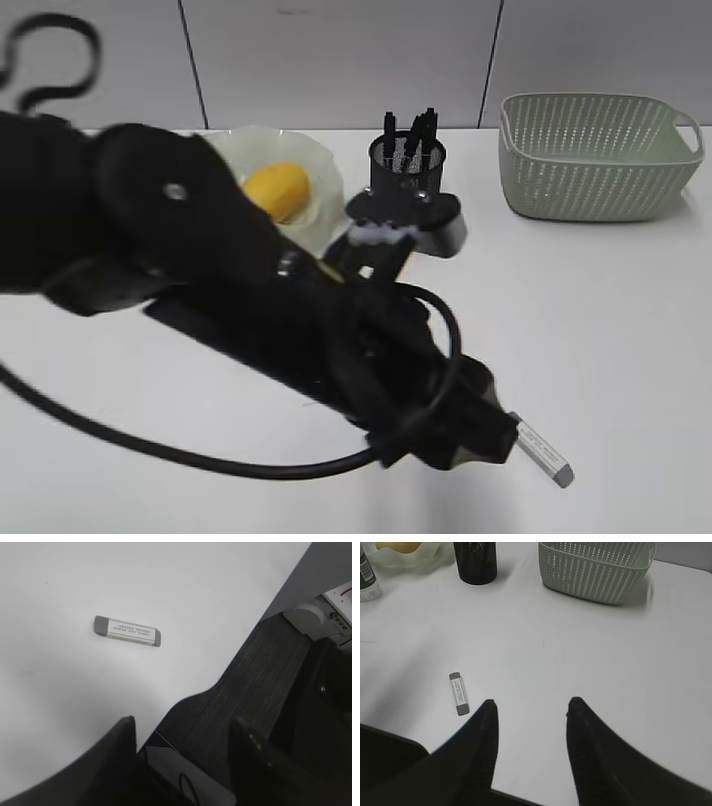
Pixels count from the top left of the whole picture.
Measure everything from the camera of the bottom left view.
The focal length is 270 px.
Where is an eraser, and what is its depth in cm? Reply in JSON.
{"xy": [128, 631], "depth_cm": 24.5}
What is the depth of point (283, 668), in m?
1.338
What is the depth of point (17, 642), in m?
0.211
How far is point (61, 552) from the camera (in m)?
0.242
